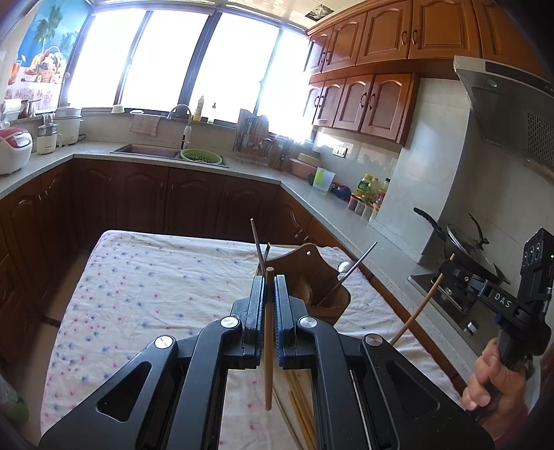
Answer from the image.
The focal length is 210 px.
Can you tell how far the light wooden chopstick at (268,346) is from the camera, in centimetres?

~11.3cm

Give me the depth of the spot at pixel (114,113). In centimetres, please.

~125.3cm

What's nearer the camera in this picture, the spot at pixel (121,160) or the spot at pixel (314,128)?

The spot at pixel (121,160)

Is it the spot at pixel (382,261) or the spot at pixel (380,311) that's closer to the camera?

The spot at pixel (380,311)

Distance, the light wooden chopstick at (268,346) to the spot at pixel (121,160), in centimetres?

~132.6cm

Estimate depth: the spot at pixel (420,162). In centimetres, please.

~76.4cm

What's the camera's distance to the spot at pixel (113,147), in centimetres?

~116.8cm

